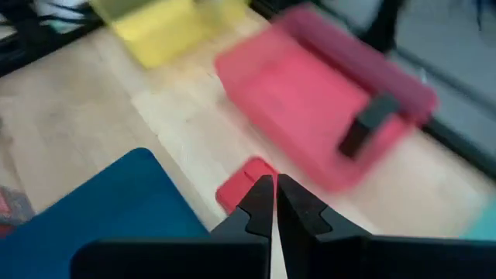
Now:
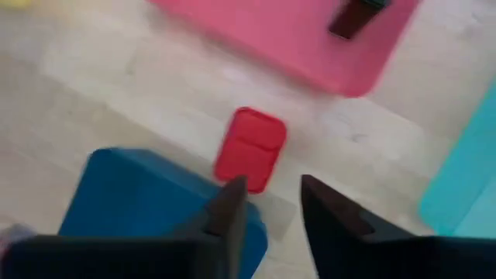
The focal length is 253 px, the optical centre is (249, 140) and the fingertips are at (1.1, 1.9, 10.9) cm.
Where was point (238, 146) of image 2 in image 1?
[241, 178]
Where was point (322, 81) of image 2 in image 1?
[324, 171]
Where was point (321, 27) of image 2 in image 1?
[332, 145]
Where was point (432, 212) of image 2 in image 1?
out of view
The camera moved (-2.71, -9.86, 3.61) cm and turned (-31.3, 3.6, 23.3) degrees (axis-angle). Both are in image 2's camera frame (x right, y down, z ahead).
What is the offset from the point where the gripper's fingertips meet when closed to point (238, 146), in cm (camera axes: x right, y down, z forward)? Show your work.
Match in image 1: (241, 178)
Lens distortion: small
With the camera's turn undone = (241, 178) rotated by (31.3, -3.6, -23.3) degrees = (211, 42)
Shift in y = 42 - 146 = -104 px
Pixels from centre = 42 - 140 = -98 px
Depth = (focal length × move down - pixels from centre × move ahead) / shift = (253 × (-9.86) - (-98) × 3.61) / (-104) = (-2494.58 - (-353.78)) / (-104) = -2140.8 / (-104) = 20.6 cm
Right of the camera = (x - centre x) × depth / focal length = (238 - 249) × 20.6 / 253 = -0.9 cm
Down from the camera = (y - centre y) × depth / focal length = (146 - 140) × 20.6 / 253 = 0.5 cm
From the fingertips = (right, down, depth) - fingertips = (-0.9, 0.5, 20.6) - (1.1, 1.9, 10.9) = (-2.0, -1.4, 9.7) cm
Between the fingers? no
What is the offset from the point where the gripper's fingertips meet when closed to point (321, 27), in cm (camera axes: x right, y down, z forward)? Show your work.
Match in image 1: (332, 145)
Lens distortion: small
With the camera's turn undone = (332, 145) rotated by (31.3, -3.6, -23.3) degrees = (292, -41)
Shift in y = -41 - 27 = -68 px
Pixels from centre = -41 - 140 = -181 px
Depth = (focal length × move down - pixels from centre × move ahead) / shift = (253 × (-9.86) - (-181) × 3.61) / (-68) = (-2494.58 - (-653.41)) / (-68) = -1841.17 / (-68) = 27.1 cm
Right of the camera = (x - centre x) × depth / focal length = (321 - 249) × 27.1 / 253 = 7.7 cm
Down from the camera = (y - centre y) × depth / focal length = (27 - 140) × 27.1 / 253 = -12.1 cm
From the fingertips = (right, down, depth) - fingertips = (7.7, -12.1, 27.1) - (1.1, 1.9, 10.9) = (6.6, -14.0, 16.2) cm
Between the fingers? no
